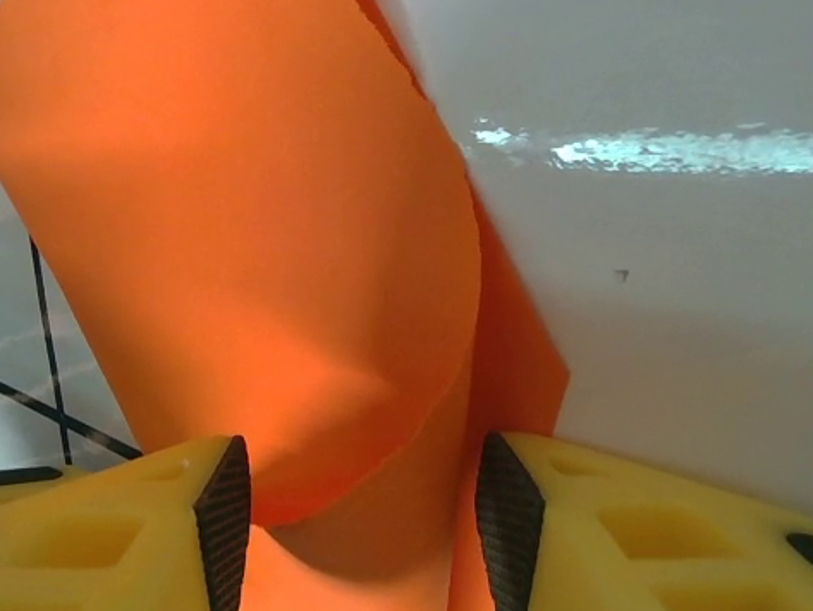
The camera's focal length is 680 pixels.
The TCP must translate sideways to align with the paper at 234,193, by 2.2 cm to the left.
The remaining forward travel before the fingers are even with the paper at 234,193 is 3.4 cm.
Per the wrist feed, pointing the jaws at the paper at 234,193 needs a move up.
